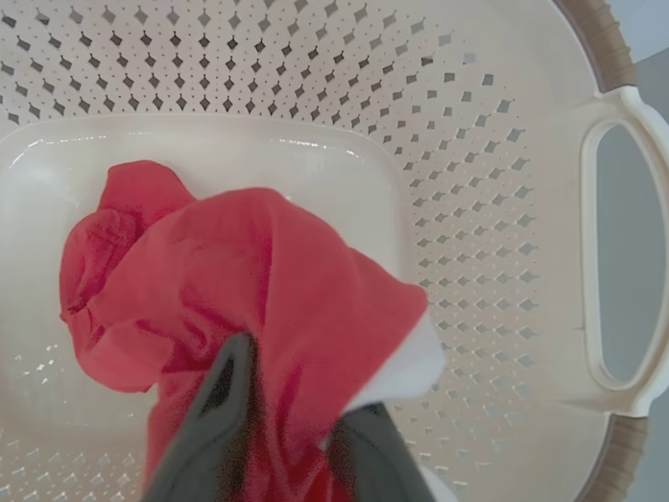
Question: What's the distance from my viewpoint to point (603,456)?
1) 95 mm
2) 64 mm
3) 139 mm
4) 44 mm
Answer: 3)

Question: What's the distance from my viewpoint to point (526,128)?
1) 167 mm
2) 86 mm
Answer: 1)

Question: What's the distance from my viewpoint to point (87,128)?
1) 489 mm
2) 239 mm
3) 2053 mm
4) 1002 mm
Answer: 2)

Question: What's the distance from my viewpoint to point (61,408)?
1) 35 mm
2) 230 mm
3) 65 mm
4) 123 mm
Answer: 2)

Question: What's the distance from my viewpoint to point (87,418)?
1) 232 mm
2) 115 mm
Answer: 1)

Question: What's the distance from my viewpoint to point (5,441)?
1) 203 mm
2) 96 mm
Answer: 1)

